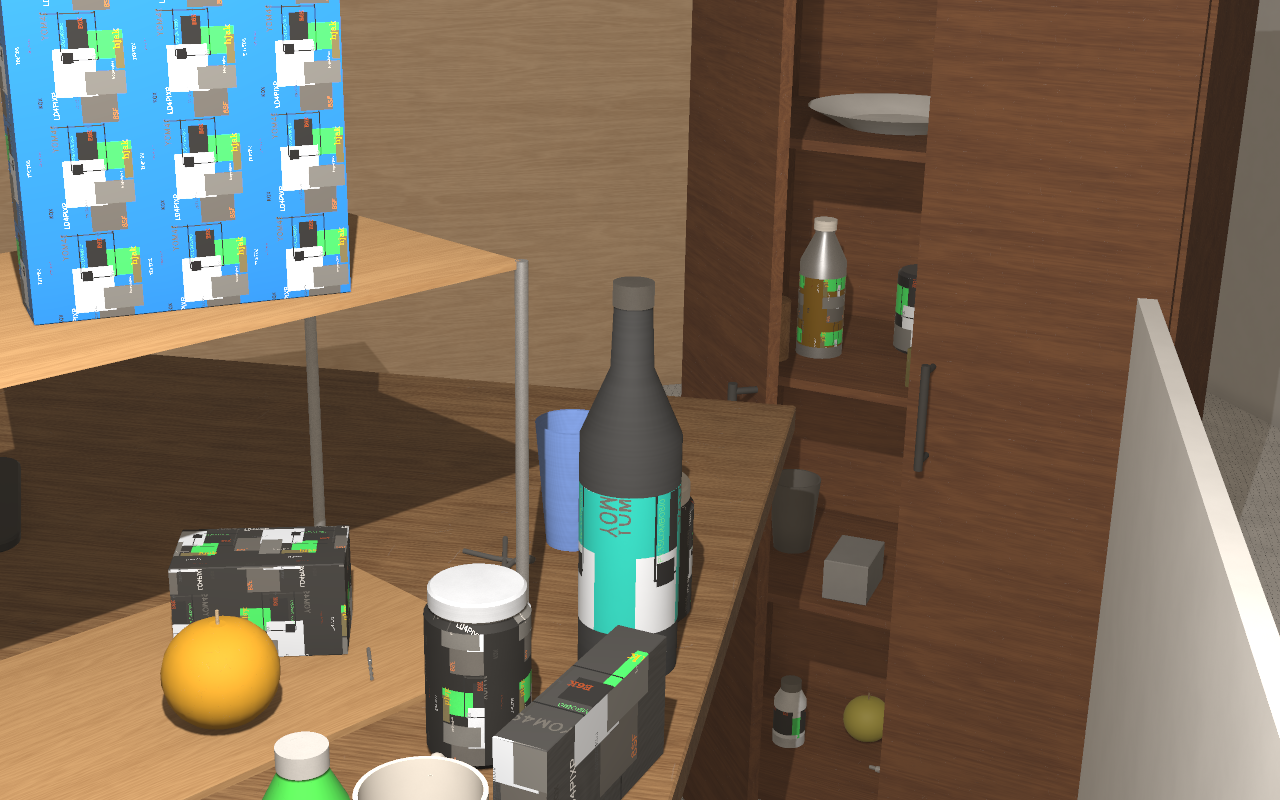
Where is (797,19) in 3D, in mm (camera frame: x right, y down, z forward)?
(217, -525, 2338)

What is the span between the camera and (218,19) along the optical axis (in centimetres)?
102.5

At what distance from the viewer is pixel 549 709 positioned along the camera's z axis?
3.440 ft

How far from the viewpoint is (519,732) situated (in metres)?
1.022

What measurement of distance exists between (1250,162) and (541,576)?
295.3cm

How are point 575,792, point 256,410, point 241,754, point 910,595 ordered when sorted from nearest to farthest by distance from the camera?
point 575,792, point 241,754, point 256,410, point 910,595

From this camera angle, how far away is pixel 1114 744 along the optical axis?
1663 millimetres

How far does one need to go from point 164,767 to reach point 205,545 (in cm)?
20.7

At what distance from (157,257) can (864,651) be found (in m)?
1.739

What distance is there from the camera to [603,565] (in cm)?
124.1

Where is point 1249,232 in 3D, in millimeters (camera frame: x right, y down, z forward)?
(1410, -388, 3921)

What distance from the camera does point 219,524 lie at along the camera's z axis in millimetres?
1534

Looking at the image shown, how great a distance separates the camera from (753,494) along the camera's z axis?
1626 mm

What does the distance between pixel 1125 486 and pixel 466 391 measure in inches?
28.24

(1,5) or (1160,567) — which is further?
(1160,567)

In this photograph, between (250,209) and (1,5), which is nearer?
(1,5)

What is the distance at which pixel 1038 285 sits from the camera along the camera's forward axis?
6.458ft
